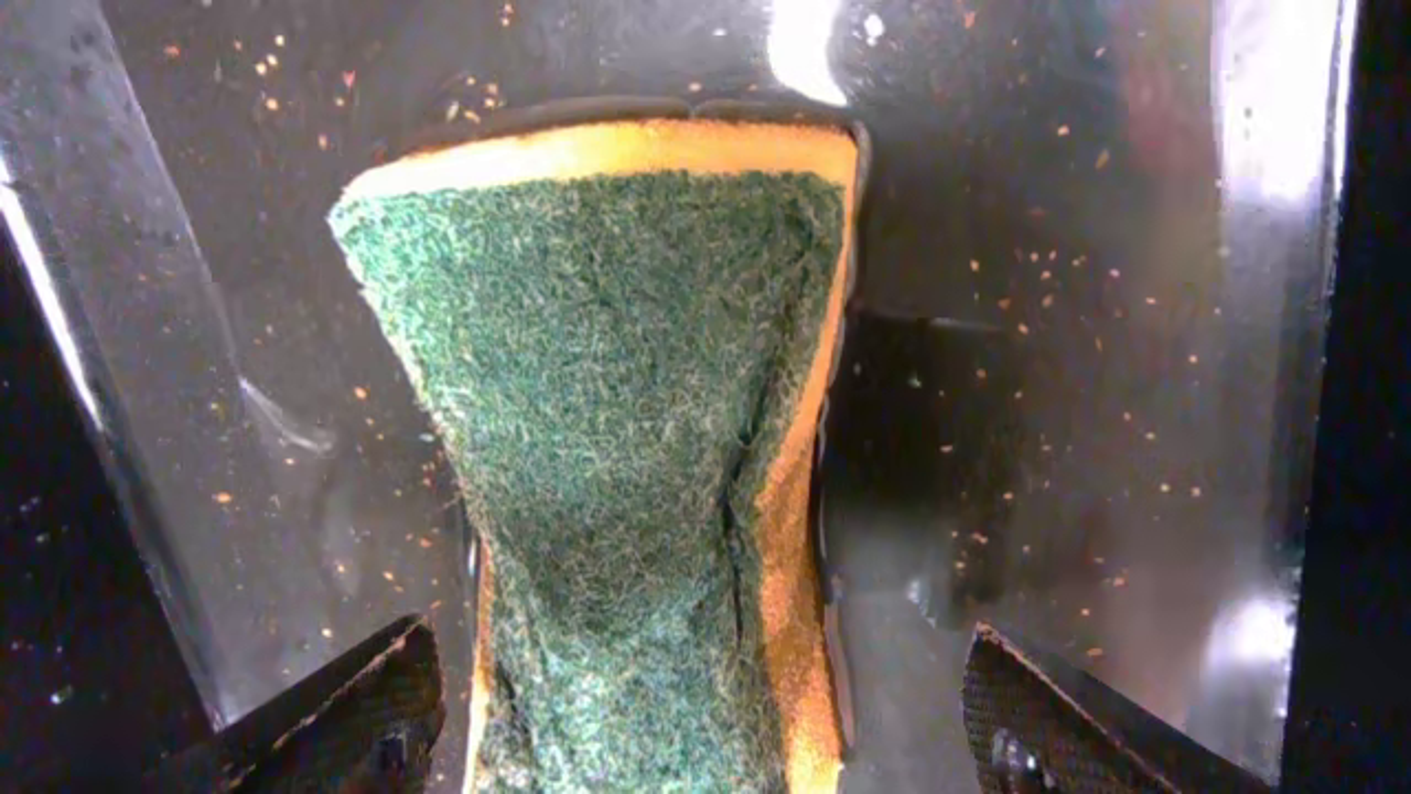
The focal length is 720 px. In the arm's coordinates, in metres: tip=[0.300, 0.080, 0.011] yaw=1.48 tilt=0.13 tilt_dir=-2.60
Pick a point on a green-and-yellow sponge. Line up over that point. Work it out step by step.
Green-and-yellow sponge: at (618, 398)
Going straight down, the gripper lands at: (697, 656)
Offset right in the picture ≈ -0.007 m
Offset up in the picture ≈ 0.040 m
Picture right, in the arm's axes = (cos(yaw), sin(yaw)) = (cos(1.48), sin(1.48)) = (0.091, 0.996)
Picture up, in the arm's axes = (-sin(yaw), cos(yaw)) = (-0.996, 0.091)
Move = offset right * picture right + offset up * picture up = -0.007 * (0.091, 0.996) + 0.040 * (-0.996, 0.091) = (-0.040, -0.003) m
Goal = tip + move = (0.300, 0.080) + (-0.040, -0.003) = (0.260, 0.077) m
Length of the move = sqrt((-0.040)^2 + (-0.003)^2) = 0.040 m
Lined up before the move (within 0.02 m)? 0.040 >= 0.02, so no
